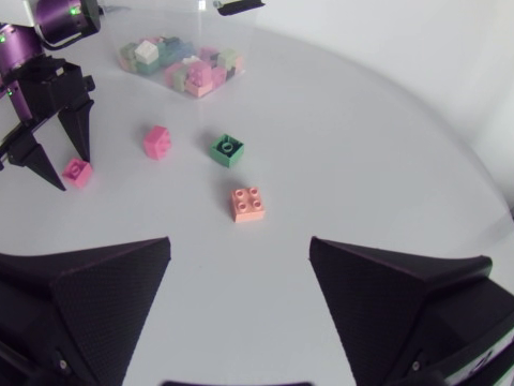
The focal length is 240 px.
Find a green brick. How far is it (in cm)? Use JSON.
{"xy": [226, 149], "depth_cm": 30.7}
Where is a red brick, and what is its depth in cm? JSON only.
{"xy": [76, 172], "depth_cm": 26.1}
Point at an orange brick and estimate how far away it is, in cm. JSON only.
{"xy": [248, 204], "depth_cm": 26.0}
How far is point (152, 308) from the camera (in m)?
0.20
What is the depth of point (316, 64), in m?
0.50
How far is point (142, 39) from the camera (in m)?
0.33
